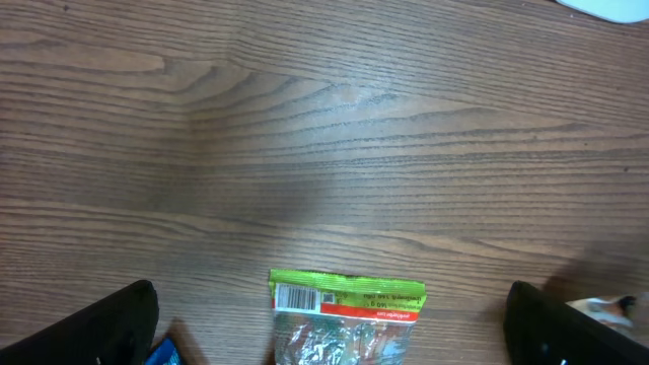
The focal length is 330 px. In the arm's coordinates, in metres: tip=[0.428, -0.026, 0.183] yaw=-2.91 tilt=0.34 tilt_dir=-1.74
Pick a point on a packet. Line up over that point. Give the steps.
Packet: pixel (346, 315)
Spot straight below the gripper: (294, 191)
Offset right in the image ~ 0.041 m
Offset up in the image ~ -0.100 m
Image right, in the arm's axes = (cos(yaw), sin(yaw)) = (cos(-2.91), sin(-2.91)) = (-0.973, -0.230)
Image up, in the arm's axes = (-sin(yaw), cos(yaw)) = (0.230, -0.973)
Move = offset right * image right + offset up * image up = 0.041 * (-0.973, -0.230) + (-0.100) * (0.230, -0.973) = (-0.063, 0.088) m
New position = tip + move = (0.428, -0.026) + (-0.063, 0.088) = (0.365, 0.062) m
Length of the move = sqrt((-0.063)**2 + 0.088**2) = 0.108 m
Lined up already (within 0.02 m)? 0.108 >= 0.02, so no
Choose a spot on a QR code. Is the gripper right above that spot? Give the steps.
QR code: pixel (328, 295)
Spot straight below the gripper: (294, 191)
Offset right in the image ~ 0.028 m
Offset up in the image ~ -0.088 m
Image right, in the arm's axes = (cos(yaw), sin(yaw)) = (cos(-2.91), sin(-2.91)) = (-0.973, -0.230)
Image up, in the arm's axes = (-sin(yaw), cos(yaw)) = (0.230, -0.973)
Move = offset right * image right + offset up * image up = 0.028 * (-0.973, -0.230) + (-0.088) * (0.230, -0.973) = (-0.047, 0.079) m
New position = tip + move = (0.428, -0.026) + (-0.047, 0.079) = (0.381, 0.053) m
Length of the move = sqrt((-0.047)**2 + 0.079**2) = 0.092 m
Lined up (within 0.02 m)? 0.092 >= 0.02, so no
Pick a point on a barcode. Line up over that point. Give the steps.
Barcode: pixel (296, 298)
Spot straight below the gripper: (294, 191)
Offset right in the image ~ 0.000 m
Offset up in the image ~ -0.086 m
Image right, in the arm's axes = (cos(yaw), sin(yaw)) = (cos(-2.91), sin(-2.91)) = (-0.973, -0.230)
Image up, in the arm's axes = (-sin(yaw), cos(yaw)) = (0.230, -0.973)
Move = offset right * image right + offset up * image up = 0.000 * (-0.973, -0.230) + (-0.086) * (0.230, -0.973) = (-0.020, 0.084) m
New position = tip + move = (0.428, -0.026) + (-0.020, 0.084) = (0.408, 0.058) m
Length of the move = sqrt((-0.020)**2 + 0.084**2) = 0.086 m
Lined up already (within 0.02 m)? 0.086 >= 0.02, so no
